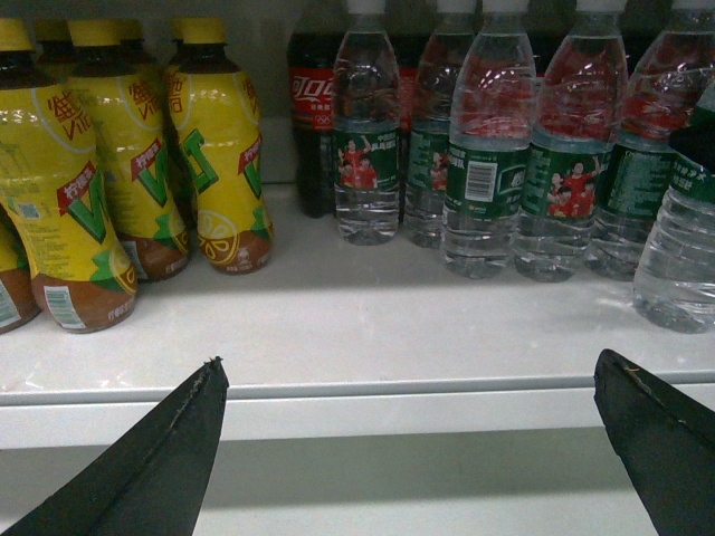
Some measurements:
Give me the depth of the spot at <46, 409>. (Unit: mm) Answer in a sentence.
The z-distance from the camera to the spot at <46, 409> is 277 mm.
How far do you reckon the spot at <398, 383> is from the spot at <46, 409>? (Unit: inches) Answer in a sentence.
The spot at <46, 409> lies at a distance from the spot at <398, 383> of about 8.7 in.
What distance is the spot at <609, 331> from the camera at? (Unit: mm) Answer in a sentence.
The camera sees the spot at <609, 331> at a depth of 336 mm.
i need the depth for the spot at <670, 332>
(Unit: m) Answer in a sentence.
The spot at <670, 332> is at a depth of 0.334 m.
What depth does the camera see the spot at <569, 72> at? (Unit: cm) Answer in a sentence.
From the lens, the spot at <569, 72> is about 31.4 cm away.
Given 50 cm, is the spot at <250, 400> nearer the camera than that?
yes
